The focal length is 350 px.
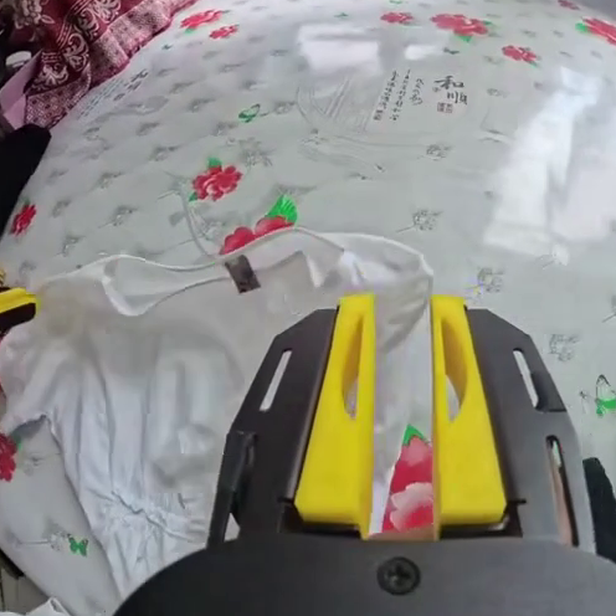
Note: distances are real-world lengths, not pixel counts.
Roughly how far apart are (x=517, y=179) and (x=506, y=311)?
0.836 ft

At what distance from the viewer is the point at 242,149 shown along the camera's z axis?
627 millimetres

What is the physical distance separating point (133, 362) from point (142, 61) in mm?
989

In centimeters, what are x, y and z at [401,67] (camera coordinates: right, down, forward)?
(18.8, -55.1, 66.4)

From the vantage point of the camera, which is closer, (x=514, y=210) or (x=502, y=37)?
(x=514, y=210)

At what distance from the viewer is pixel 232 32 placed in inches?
34.21

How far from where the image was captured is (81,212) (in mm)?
657

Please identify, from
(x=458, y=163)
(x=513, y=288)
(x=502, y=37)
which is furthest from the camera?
(x=502, y=37)

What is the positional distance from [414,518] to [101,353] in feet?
1.660

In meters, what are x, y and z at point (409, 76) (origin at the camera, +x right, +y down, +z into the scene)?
(0.200, -0.513, 0.646)

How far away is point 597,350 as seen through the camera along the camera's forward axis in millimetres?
365

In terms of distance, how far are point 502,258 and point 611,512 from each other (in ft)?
1.236

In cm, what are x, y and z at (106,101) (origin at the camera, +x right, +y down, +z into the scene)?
(-61.9, -58.1, 84.4)

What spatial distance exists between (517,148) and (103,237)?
2.589 ft

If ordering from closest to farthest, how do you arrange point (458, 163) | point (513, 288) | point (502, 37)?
point (513, 288), point (458, 163), point (502, 37)

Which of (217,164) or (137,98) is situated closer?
(217,164)

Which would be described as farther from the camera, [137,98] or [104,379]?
[137,98]

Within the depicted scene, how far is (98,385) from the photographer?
496 millimetres

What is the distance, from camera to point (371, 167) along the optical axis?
552mm

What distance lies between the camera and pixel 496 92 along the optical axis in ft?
1.938

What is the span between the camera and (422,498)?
13.80 inches

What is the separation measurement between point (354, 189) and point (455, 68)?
0.450 m

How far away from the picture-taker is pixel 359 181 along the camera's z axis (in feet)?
1.785
